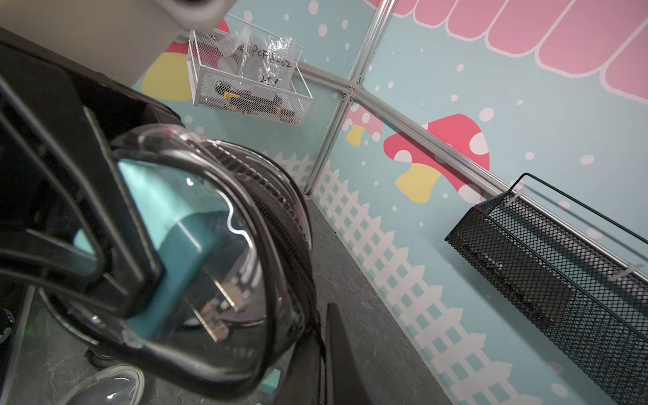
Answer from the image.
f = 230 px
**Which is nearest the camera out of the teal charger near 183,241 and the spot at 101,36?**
teal charger near 183,241

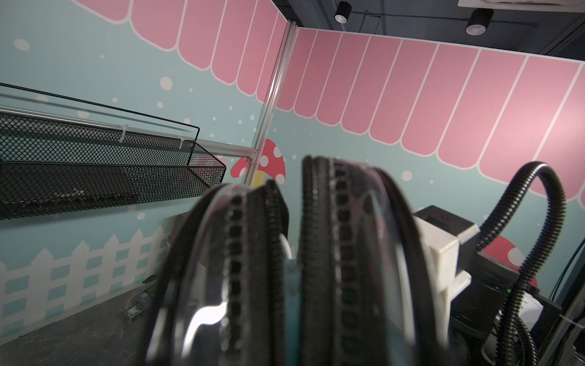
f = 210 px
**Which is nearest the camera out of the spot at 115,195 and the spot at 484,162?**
spot at 115,195

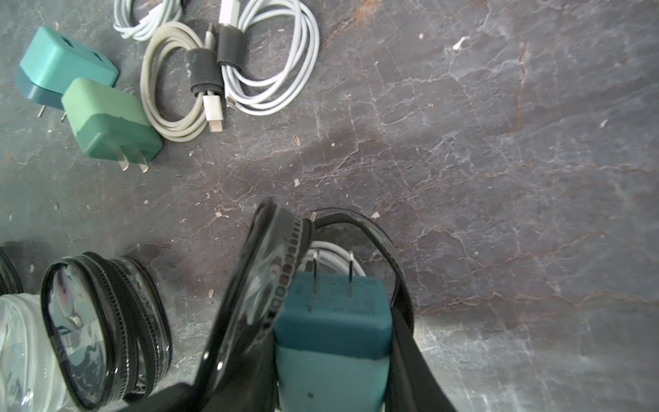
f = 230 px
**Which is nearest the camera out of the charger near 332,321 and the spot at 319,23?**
charger near 332,321

